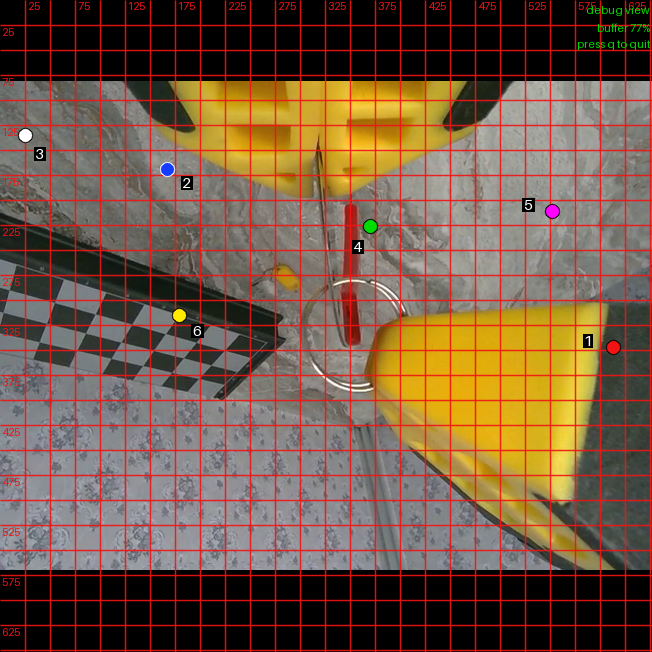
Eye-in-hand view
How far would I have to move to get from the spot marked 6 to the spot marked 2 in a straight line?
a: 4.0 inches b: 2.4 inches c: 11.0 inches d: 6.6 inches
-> d
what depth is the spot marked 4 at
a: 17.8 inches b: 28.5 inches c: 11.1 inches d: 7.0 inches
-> a
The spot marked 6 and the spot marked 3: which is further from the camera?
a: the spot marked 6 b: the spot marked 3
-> a
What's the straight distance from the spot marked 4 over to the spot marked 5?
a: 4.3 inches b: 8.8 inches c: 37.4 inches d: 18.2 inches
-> b
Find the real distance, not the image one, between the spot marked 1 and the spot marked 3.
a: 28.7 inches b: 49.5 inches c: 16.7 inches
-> c
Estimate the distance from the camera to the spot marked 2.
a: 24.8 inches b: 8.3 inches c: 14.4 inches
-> c
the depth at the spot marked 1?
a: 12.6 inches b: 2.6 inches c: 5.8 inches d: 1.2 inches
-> b
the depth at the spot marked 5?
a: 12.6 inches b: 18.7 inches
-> b
